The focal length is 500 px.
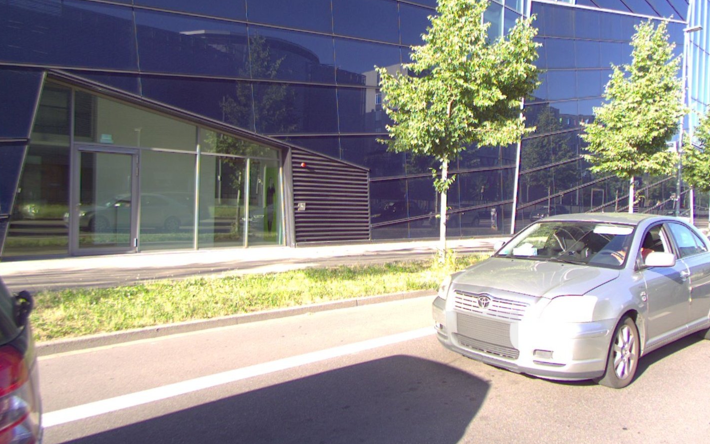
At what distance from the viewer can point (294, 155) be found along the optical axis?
13413 millimetres

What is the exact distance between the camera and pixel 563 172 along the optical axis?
22.5 metres

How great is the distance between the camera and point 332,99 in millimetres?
13961

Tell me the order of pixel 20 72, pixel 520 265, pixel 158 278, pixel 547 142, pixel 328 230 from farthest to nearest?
pixel 547 142 → pixel 328 230 → pixel 20 72 → pixel 158 278 → pixel 520 265

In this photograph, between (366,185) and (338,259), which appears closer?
(338,259)

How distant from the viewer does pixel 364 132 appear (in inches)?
580

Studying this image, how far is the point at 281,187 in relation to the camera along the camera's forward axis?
13398mm

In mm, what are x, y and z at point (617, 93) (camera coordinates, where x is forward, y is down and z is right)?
(17375, -4382, 9270)

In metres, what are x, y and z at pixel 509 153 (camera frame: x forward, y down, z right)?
(19.66, -2.60, 6.15)

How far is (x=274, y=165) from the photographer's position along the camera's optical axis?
1385cm

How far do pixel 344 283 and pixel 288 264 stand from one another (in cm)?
191

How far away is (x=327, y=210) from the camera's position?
14.3m

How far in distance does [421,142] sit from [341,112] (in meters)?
4.29

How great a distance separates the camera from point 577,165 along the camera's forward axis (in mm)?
23341

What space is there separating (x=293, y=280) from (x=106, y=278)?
9.88ft

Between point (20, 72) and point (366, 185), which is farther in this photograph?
point (366, 185)

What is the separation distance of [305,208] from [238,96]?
335 centimetres

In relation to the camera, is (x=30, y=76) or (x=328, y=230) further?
(x=328, y=230)

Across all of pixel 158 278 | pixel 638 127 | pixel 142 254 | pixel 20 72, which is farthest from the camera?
pixel 638 127

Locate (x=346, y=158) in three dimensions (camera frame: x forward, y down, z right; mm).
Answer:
(14414, -1772, -243)

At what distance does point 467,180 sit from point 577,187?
27.3 feet

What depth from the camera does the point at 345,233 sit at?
1458cm

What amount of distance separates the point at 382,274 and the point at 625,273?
18.5 ft
